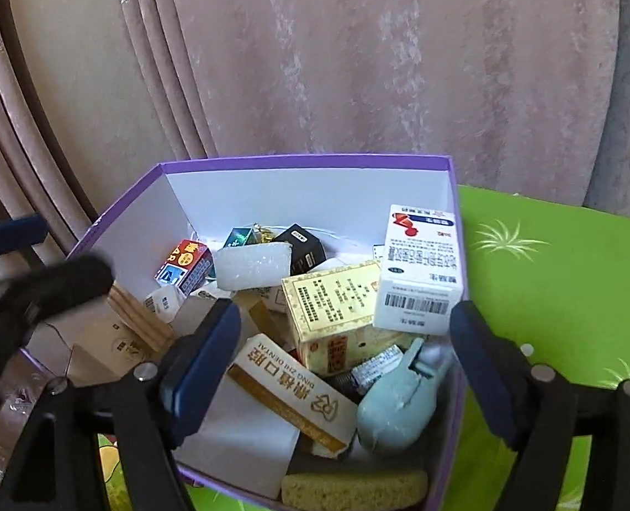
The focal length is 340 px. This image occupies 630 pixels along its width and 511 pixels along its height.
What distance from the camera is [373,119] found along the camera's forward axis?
25.82 inches

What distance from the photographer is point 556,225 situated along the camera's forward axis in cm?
27.2

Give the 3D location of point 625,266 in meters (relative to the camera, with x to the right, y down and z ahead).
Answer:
(0.282, 0.020, 0.215)

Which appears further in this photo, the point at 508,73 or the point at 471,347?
the point at 508,73

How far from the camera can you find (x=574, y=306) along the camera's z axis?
0.685 feet

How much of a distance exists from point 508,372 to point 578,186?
63.8 cm

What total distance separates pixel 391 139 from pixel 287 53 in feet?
0.957

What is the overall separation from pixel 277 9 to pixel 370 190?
552 millimetres

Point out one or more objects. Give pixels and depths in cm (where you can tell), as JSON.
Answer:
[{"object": "yellow sponge", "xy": [354, 489]}, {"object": "white block", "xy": [255, 265]}, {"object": "curtain", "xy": [395, 65], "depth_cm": 55.1}, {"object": "purple box", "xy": [286, 164], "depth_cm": 27.8}]

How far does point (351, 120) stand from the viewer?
68.4 cm

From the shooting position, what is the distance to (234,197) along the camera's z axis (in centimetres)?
31.4

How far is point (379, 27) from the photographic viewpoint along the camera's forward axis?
512 mm

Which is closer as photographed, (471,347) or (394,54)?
(471,347)

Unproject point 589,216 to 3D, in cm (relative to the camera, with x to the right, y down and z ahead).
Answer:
(28.3, -3.2, 26.7)

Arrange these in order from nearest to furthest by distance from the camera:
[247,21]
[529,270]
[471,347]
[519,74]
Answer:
[471,347] → [529,270] → [519,74] → [247,21]

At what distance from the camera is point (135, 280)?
0.893ft

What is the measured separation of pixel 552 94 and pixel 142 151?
89.9 cm

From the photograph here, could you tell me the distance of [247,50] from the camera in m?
0.662
